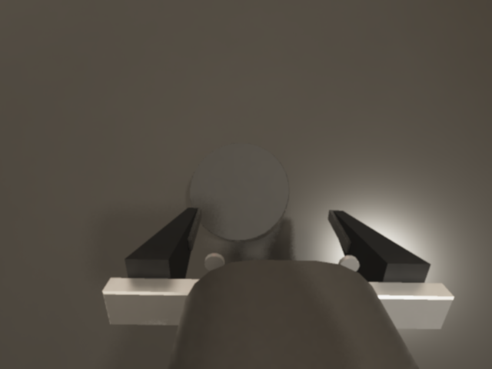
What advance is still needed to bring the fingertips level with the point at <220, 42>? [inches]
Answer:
around 5.2 in
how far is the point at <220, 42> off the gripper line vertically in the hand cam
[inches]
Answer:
up: 3.1 in
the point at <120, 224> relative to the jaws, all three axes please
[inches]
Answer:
left: 3.7 in; down: 1.5 in; forward: 2.1 in
